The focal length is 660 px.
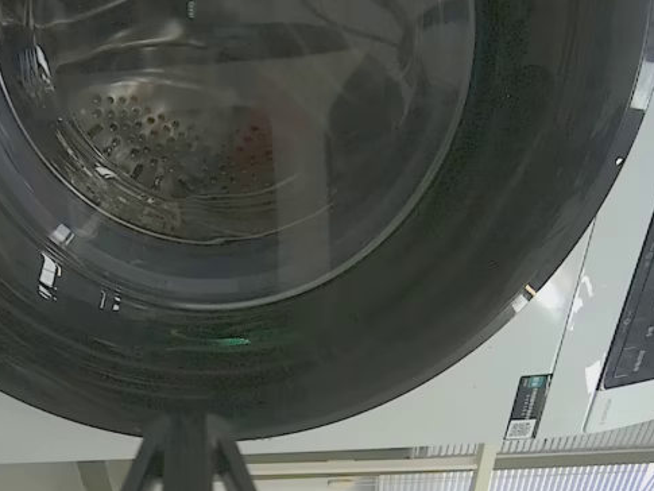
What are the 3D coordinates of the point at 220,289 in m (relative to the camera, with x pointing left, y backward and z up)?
(0.073, -0.459, -0.031)

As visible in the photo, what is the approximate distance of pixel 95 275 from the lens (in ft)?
1.443

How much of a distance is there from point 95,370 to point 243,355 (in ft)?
0.338

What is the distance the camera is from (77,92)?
1.377 ft

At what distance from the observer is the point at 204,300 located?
0.452m

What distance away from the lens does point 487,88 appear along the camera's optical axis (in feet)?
1.313

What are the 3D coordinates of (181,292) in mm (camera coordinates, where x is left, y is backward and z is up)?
(100, -455, -32)

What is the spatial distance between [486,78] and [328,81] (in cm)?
9.1

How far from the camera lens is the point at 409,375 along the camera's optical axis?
1.461ft

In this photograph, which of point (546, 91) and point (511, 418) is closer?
point (546, 91)

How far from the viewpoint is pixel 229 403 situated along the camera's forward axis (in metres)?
0.446

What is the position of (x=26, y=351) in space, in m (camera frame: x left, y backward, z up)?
(0.200, -0.411, -0.069)

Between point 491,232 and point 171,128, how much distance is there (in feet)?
0.686

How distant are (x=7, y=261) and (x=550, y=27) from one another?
0.335 meters

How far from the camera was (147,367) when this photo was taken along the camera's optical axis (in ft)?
1.427

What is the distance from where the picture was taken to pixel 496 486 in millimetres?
1839

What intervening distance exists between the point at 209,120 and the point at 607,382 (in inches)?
14.05

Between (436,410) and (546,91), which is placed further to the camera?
(436,410)

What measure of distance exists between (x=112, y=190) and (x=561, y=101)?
0.897 feet

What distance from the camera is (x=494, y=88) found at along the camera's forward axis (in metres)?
0.398
